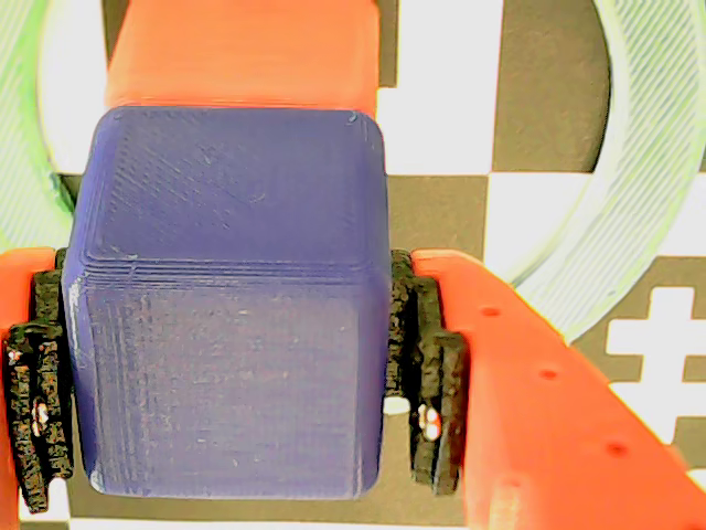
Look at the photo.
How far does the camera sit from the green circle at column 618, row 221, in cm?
7.5 cm
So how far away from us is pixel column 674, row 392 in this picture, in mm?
86 mm
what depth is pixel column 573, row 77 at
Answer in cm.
7.0 cm
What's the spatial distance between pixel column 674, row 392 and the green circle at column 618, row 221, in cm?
2.6 cm
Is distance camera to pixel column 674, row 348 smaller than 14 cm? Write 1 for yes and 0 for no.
1
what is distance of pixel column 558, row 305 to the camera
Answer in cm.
7.9 cm
